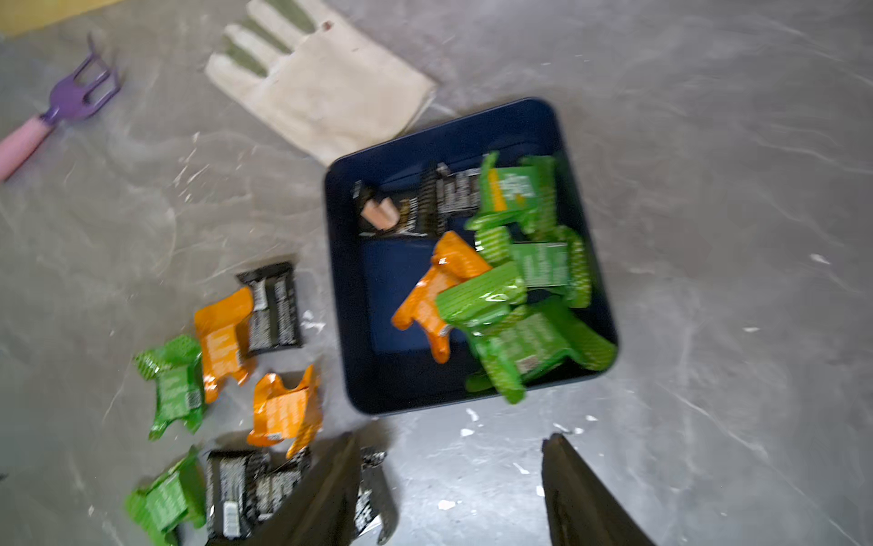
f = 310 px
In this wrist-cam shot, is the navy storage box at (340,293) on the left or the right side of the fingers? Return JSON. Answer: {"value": "left"}
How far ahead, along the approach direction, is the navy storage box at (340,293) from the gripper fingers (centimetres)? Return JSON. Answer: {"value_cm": 14.5}
